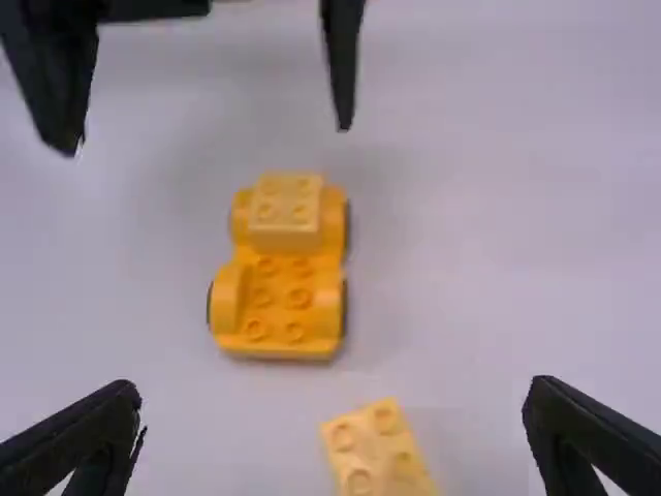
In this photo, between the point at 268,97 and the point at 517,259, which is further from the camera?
the point at 268,97

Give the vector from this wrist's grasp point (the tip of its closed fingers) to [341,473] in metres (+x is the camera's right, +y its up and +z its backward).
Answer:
(0.003, -0.043, -0.046)

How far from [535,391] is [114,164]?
0.274 m

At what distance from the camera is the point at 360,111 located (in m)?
0.296

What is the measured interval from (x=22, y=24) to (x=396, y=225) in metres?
0.180

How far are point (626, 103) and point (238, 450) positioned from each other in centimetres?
34.9

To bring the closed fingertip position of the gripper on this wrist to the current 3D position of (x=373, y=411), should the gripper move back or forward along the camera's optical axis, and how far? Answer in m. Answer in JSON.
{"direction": "forward", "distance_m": 0.059}

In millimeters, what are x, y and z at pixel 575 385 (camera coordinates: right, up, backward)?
(108, -59, -178)

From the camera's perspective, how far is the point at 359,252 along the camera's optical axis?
8.77 inches

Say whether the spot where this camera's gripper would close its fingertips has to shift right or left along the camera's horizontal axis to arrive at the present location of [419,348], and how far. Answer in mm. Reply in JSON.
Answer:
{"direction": "right", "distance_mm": 41}

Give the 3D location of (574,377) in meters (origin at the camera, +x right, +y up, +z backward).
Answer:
(0.109, -0.056, -0.181)

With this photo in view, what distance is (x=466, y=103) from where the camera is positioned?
0.986ft

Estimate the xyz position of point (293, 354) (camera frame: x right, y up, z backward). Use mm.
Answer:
(-16, -44, -173)

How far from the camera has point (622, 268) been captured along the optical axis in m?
0.215

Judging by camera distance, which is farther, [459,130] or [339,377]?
[459,130]

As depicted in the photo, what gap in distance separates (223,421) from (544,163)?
24.3cm

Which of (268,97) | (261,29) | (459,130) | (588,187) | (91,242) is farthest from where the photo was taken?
(261,29)

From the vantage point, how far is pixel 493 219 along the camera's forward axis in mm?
235

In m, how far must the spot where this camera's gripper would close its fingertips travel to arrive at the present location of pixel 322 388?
0.089

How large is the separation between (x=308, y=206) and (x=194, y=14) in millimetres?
102

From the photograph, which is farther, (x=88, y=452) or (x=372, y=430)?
(x=372, y=430)

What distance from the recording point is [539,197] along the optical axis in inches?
9.63

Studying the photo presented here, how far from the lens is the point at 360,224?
23.4 cm

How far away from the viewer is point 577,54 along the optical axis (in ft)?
1.116

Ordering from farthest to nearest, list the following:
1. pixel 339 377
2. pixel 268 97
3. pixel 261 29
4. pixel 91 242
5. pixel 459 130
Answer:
pixel 261 29
pixel 268 97
pixel 459 130
pixel 91 242
pixel 339 377

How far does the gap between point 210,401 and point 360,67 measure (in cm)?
27.6

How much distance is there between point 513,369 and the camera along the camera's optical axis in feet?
0.602
